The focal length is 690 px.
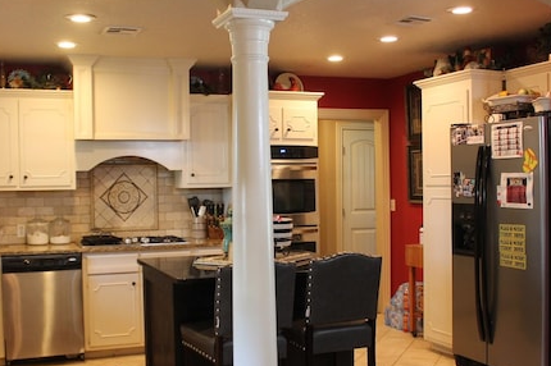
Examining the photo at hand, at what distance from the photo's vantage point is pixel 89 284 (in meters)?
5.47

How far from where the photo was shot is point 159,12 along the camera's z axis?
4232 millimetres

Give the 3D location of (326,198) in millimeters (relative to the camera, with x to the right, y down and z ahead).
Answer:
(553, 177, 7613)

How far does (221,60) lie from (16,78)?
5.63 ft

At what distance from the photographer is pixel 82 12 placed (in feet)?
13.7

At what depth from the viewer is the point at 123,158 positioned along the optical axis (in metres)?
6.21

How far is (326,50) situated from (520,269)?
7.70ft

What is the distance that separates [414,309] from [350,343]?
275cm

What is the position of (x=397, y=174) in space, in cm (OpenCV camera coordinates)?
(122, -8, 699)

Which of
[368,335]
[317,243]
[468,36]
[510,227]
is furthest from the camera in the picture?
[317,243]

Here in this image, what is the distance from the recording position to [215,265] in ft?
12.9

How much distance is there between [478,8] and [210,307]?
8.21 ft

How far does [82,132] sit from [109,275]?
119 cm

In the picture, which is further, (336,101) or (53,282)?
(336,101)

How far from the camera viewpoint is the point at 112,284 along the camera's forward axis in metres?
5.54

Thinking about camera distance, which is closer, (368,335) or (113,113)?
(368,335)

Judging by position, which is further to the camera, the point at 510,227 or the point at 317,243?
the point at 317,243

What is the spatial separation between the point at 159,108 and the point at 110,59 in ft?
1.84

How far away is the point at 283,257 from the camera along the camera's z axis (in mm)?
4090

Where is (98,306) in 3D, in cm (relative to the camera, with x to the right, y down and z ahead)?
(-143, 100, 551)

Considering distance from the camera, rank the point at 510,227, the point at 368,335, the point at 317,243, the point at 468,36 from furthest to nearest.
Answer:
the point at 317,243, the point at 468,36, the point at 510,227, the point at 368,335

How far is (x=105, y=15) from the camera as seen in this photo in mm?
4292

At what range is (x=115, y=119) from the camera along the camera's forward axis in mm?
5722
